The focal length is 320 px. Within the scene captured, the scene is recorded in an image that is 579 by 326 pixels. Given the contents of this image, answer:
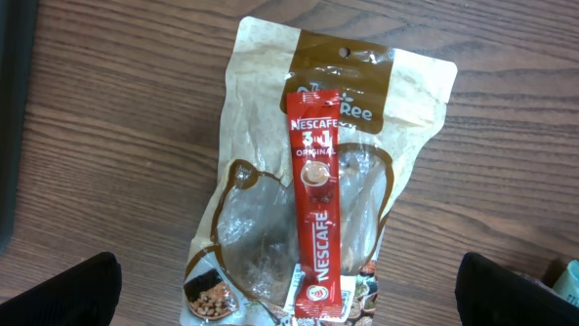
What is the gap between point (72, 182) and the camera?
0.248m

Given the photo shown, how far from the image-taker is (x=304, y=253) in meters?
0.214

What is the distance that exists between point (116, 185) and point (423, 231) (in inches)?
9.58

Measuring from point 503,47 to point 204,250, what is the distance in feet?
0.847

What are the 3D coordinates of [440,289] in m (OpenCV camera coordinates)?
(0.121, 0.101, 0.255)

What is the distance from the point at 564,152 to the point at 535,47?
81 mm

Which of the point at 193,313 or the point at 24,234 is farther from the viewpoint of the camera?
the point at 24,234

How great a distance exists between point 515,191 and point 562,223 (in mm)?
45

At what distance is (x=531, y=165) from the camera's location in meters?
0.237

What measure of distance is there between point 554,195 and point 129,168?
1.069 ft

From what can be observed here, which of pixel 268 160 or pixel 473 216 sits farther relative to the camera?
pixel 473 216

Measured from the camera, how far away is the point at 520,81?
0.747 ft

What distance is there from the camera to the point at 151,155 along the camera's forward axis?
0.243m

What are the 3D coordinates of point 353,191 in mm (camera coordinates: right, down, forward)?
(44, 20, 218)

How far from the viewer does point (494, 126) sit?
23.3 cm

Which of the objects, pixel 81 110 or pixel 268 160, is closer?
pixel 268 160

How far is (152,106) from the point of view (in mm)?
236

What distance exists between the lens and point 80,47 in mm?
230

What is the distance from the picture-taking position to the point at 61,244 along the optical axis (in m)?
0.258

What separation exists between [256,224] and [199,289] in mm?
63

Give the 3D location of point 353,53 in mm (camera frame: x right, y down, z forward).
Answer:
(44, -76, 218)
